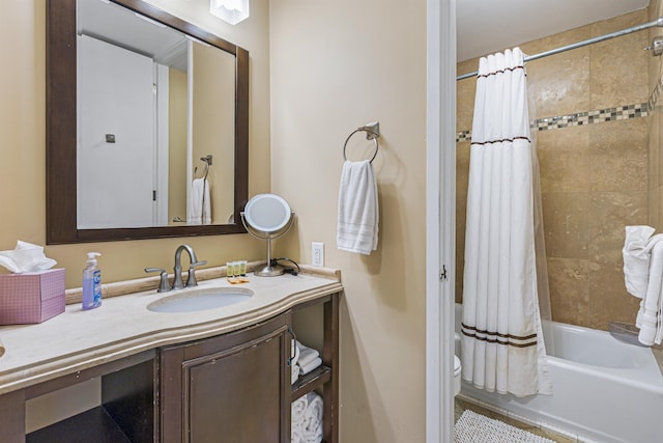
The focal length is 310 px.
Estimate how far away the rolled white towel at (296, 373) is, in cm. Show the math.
Opposite edges: (294, 365), (293, 384)
Real size ≈ 8.1 cm
Apparent size = sqrt((294 - 293)^2 + (384 - 365)^2) = 19 px
Depth = focal length * real size / apparent size = 310 * 8.1 / 19 = 132.2 cm
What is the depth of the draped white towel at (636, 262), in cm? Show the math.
Opposite edges: (641, 225), (631, 295)
Real size ≈ 29.4 cm
Apparent size = sqrt((641 - 631)^2 + (295 - 225)^2) = 71 px
Depth = focal length * real size / apparent size = 310 * 29.4 / 71 = 128.4 cm
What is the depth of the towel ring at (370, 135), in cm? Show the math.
Opposite edges: (371, 122), (371, 163)
Real size ≈ 17.0 cm
Apparent size = 163 - 122 = 41 px
Depth = focal length * real size / apparent size = 310 * 17.0 / 41 = 128.5 cm
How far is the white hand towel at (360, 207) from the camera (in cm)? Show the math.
Opposite edges: (360, 160), (357, 253)
Real size ≈ 37.9 cm
Apparent size = sqrt((360 - 357)^2 + (253 - 160)^2) = 93 px
Depth = focal length * real size / apparent size = 310 * 37.9 / 93 = 126.3 cm
